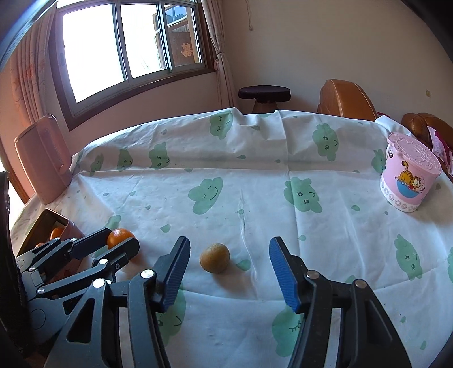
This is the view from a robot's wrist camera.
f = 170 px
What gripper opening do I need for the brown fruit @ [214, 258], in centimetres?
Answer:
About 2.7 centimetres.
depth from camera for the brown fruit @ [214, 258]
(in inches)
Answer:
5.4 inches from the camera.
